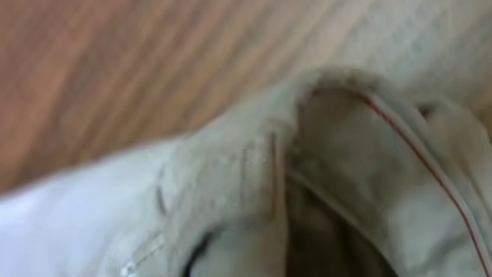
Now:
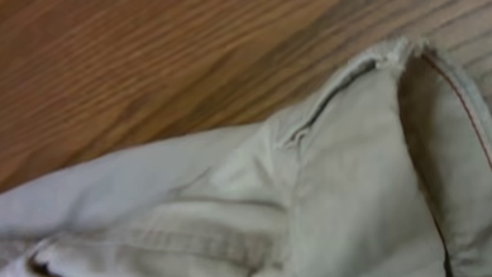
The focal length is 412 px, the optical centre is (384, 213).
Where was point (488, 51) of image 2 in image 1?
[239, 82]
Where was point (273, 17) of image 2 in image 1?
[8, 125]
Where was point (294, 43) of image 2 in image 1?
[43, 146]
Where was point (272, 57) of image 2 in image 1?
[30, 169]
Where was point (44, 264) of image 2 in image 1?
out of view
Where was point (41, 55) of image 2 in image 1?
out of view
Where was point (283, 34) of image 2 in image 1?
[28, 141]
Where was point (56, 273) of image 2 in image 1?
out of view
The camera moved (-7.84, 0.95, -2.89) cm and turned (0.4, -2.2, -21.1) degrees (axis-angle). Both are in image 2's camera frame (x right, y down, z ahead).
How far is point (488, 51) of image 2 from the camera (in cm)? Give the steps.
Match in image 1: (239, 82)
Lens distortion: small
Without the rotation = (239, 82) rotated by (-0.4, 2.2, 21.1) degrees = (312, 46)
Disparity in x = 312 - 488 = -176 px
Pixels from centre = 312 - 384 = -72 px
Depth = (focal length * move right - pixels from centre * move ahead) / disparity = (412 * (-7.84) - (-72) * (-2.89)) / (-176) = (-3230.08 - 208.08) / (-176) = -3438.16 / (-176) = 19.5 cm
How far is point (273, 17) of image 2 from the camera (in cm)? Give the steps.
Match in image 1: (8, 125)
Lens distortion: too large to triangulate
Depth ~ 21.9 cm
